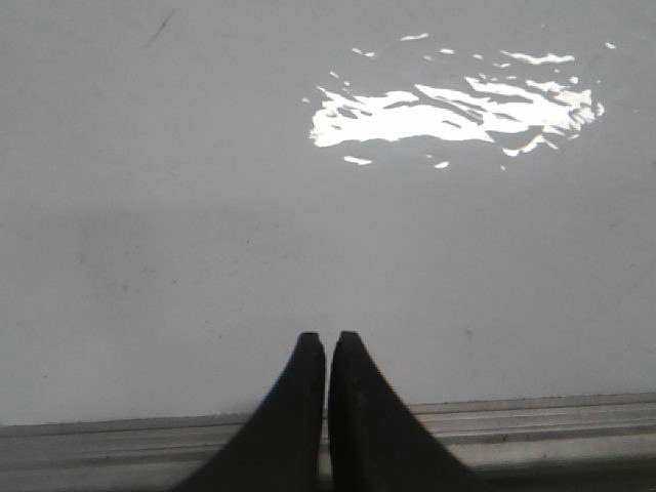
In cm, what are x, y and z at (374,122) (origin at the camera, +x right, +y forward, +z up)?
(1.6, 17.1, 3.5)

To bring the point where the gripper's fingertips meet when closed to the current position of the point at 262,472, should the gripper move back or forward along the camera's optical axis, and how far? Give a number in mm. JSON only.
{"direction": "back", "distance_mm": 52}

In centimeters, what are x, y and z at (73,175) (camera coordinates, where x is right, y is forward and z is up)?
(-8.1, 16.1, 1.6)

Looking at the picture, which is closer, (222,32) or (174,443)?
(174,443)

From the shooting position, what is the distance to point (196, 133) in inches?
6.56

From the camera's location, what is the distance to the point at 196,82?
170 mm

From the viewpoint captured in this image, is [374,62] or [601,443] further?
[374,62]

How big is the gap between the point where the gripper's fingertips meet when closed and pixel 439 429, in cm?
5.0

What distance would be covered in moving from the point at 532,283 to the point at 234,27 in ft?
0.429

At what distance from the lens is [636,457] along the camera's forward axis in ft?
0.470

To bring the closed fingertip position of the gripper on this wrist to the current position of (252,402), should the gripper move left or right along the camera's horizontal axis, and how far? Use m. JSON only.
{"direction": "left", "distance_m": 0.022}

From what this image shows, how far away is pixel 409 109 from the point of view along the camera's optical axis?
0.173m

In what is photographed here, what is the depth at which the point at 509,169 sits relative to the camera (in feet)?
0.554

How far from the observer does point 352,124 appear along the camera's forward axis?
17.1 centimetres

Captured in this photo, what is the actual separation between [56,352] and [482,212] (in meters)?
0.138

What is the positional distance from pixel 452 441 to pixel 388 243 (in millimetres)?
60

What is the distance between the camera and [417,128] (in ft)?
0.563

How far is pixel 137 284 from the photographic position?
155mm

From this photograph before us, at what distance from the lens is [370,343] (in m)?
0.157

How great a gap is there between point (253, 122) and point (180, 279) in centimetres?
5.6

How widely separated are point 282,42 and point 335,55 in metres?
0.019

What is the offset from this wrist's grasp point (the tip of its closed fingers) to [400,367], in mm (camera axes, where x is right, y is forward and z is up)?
(22, 37, -10)

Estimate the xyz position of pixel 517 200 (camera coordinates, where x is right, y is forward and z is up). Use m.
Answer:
(0.062, 0.167, 0.008)

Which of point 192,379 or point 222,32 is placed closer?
point 192,379

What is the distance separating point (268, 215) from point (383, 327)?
0.167 ft
